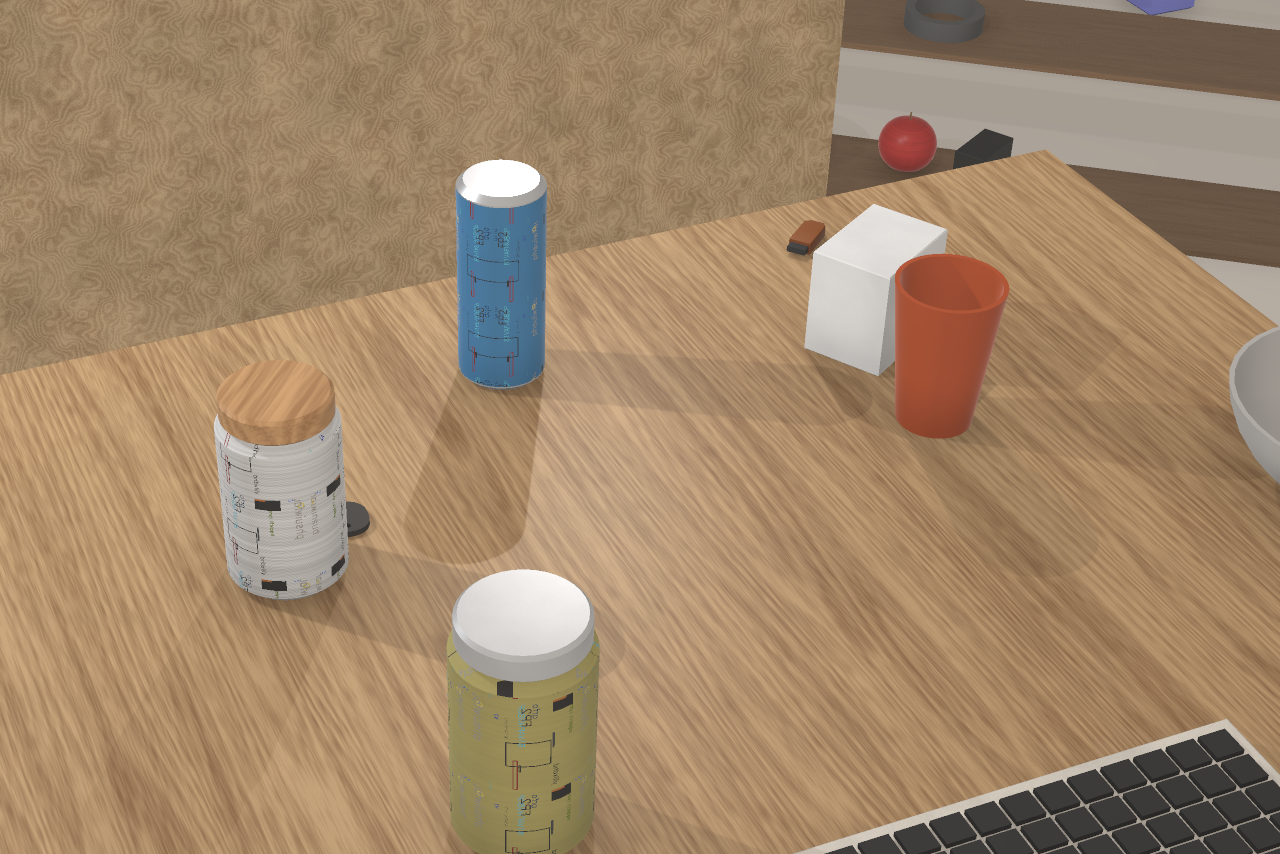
more distant: the jar near (522, 714) or the surface at (494, 325): the surface at (494, 325)
more distant: the surface at (270, 432) or the plug near (806, 237): the plug near (806, 237)
more distant: the surface at (316, 614) or the box near (864, 286): the box near (864, 286)
